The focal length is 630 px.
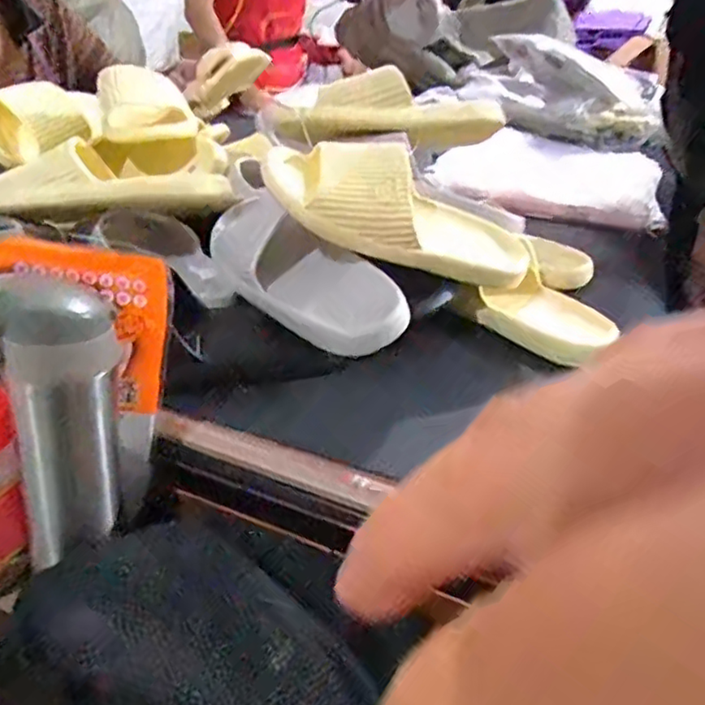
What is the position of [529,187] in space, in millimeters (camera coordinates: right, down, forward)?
(373, -349, 1338)

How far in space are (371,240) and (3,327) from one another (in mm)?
276

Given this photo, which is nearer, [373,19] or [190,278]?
[190,278]

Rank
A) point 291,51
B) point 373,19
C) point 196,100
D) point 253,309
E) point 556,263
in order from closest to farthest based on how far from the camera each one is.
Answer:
point 253,309, point 556,263, point 196,100, point 291,51, point 373,19

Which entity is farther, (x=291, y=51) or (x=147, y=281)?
(x=291, y=51)

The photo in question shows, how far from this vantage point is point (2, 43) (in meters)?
1.050

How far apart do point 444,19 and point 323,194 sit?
123.0cm

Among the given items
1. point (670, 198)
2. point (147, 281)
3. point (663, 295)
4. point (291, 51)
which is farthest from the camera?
point (291, 51)

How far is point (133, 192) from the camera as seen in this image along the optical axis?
59.3 cm

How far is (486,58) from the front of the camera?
1.722 metres

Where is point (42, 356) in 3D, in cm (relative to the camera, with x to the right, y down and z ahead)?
(-17.7, 0.3, 36.1)

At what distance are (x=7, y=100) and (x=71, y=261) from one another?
0.423 metres

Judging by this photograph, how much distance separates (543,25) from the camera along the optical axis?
161.9cm

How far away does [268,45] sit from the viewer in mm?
1477

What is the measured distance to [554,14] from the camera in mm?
1626

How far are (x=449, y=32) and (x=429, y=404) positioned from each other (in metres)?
1.312

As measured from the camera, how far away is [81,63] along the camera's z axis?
119.3 centimetres

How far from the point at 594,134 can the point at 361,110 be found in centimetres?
83.9

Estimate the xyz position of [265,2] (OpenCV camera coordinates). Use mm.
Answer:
(-198, -792, 1434)

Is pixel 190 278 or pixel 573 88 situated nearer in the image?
pixel 190 278

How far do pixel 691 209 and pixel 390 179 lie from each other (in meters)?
0.879

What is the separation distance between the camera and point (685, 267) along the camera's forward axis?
2.874 feet

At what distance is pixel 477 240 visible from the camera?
1.944 ft
